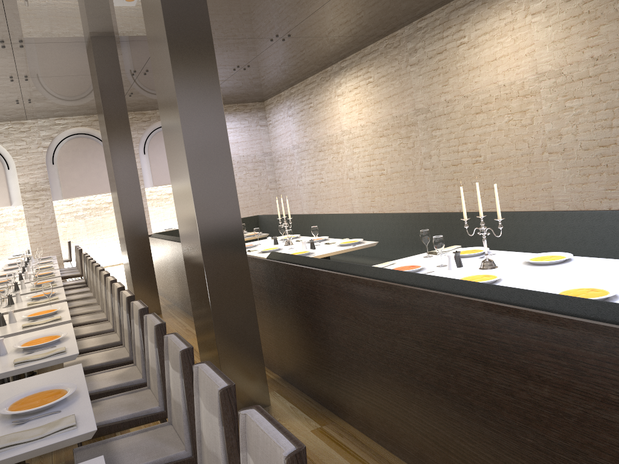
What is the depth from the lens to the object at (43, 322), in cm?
417.9
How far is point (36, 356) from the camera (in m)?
3.145
